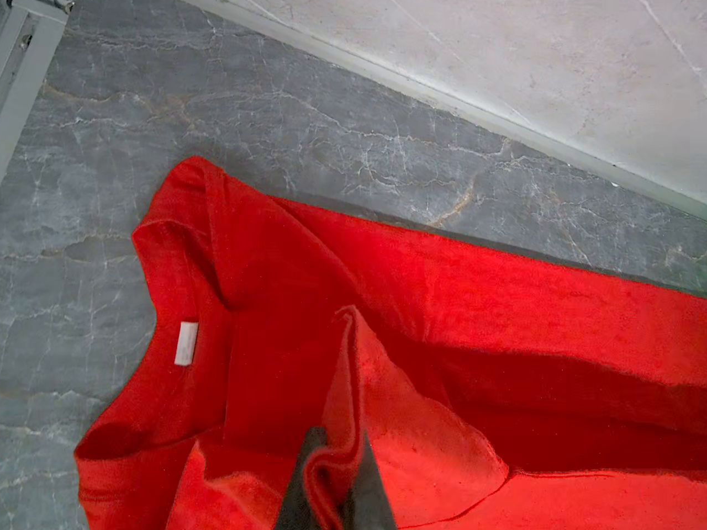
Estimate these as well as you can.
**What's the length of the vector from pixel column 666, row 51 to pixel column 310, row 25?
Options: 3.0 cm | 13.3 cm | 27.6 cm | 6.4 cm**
27.6 cm

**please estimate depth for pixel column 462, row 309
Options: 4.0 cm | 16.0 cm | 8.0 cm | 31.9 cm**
31.9 cm

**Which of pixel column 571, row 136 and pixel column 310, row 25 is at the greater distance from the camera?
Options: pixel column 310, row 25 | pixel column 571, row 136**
pixel column 571, row 136

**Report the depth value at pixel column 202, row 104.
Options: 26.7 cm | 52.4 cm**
26.7 cm

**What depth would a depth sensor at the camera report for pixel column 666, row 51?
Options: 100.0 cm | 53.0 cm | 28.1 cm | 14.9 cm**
28.1 cm

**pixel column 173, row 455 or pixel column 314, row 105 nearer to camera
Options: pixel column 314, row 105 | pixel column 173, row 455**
pixel column 173, row 455

